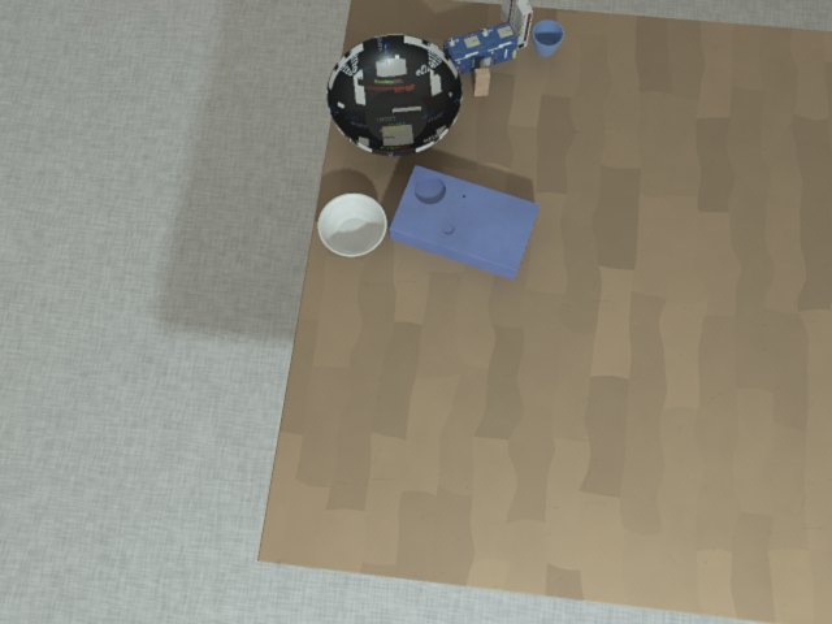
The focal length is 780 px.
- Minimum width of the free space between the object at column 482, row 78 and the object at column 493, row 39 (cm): 3.0
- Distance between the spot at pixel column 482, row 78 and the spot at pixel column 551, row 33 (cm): 15.2
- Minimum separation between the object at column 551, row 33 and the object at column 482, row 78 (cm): 9.2
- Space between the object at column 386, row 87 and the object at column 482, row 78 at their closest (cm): 2.9
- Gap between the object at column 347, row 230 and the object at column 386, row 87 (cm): 6.0
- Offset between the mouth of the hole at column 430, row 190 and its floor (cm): 1.0
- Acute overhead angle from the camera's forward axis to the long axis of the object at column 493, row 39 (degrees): 75
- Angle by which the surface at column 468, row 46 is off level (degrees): 0
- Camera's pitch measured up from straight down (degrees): 18
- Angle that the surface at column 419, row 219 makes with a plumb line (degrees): 90
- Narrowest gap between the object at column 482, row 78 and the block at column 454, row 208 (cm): 15.9
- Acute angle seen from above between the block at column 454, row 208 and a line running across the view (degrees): 20
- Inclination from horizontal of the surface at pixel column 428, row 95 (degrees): 33
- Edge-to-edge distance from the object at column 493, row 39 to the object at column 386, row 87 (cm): 1.9
